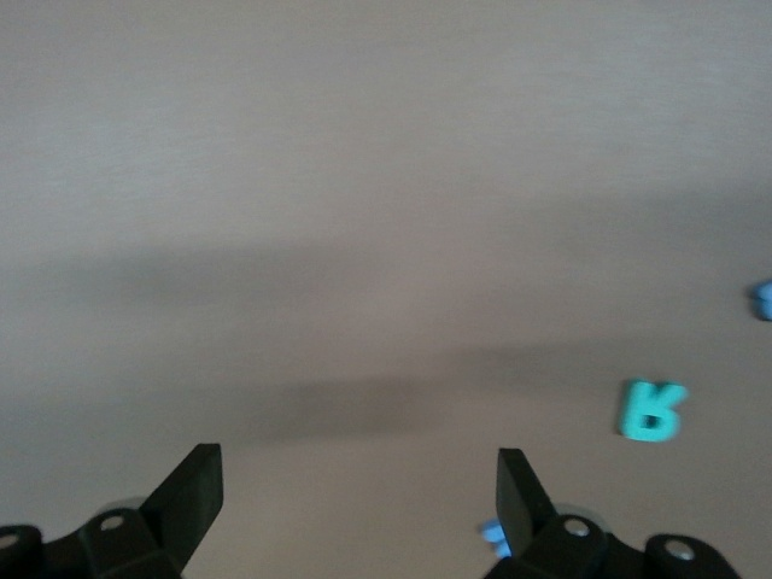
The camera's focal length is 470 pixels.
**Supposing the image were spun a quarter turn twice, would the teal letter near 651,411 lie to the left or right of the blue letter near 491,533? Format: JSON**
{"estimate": "left"}

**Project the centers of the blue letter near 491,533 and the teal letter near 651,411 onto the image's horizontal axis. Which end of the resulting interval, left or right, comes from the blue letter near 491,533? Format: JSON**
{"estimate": "left"}

